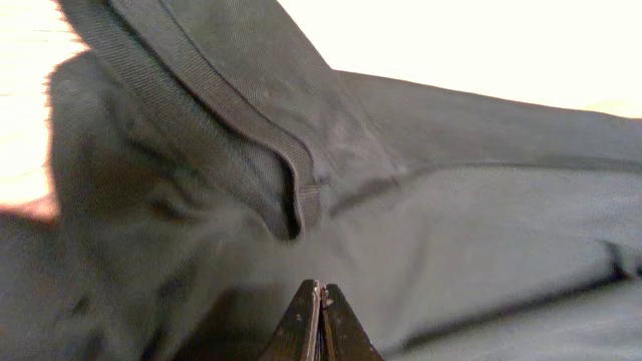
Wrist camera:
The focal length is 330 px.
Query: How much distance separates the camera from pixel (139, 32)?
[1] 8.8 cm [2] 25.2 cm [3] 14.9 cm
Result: [3]
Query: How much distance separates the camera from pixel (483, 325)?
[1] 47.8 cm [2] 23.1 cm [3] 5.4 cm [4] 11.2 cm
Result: [2]
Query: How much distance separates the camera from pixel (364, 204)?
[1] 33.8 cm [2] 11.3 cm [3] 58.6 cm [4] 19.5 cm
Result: [4]
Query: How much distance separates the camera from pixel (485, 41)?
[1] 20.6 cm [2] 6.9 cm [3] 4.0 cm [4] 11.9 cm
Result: [1]
